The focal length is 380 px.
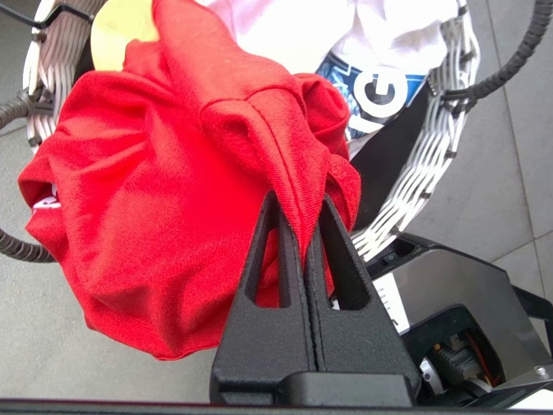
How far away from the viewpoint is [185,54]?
0.179m

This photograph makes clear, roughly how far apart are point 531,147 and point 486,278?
0.418 metres

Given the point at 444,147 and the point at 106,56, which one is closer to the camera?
the point at 106,56

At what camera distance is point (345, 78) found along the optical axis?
0.333 meters

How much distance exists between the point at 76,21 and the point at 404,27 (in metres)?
0.258

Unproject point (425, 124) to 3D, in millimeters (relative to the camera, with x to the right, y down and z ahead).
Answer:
(146, -82, 376)

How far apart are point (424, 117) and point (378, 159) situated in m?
0.062

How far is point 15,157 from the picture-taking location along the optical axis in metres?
0.562

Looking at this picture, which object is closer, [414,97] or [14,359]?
[414,97]

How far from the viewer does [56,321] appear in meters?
0.623

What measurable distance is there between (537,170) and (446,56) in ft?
1.986

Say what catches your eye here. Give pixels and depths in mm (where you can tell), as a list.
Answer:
- red cloth [152, 202]
- woven basket wall [428, 161]: 362 mm

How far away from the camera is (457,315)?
20.31 inches

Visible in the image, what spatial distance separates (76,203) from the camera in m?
0.180

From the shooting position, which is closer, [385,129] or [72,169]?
[72,169]

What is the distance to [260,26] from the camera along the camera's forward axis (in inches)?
12.44

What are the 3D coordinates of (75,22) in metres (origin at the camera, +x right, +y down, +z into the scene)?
(-0.154, -0.141, 0.279)

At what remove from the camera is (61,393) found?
0.642 metres
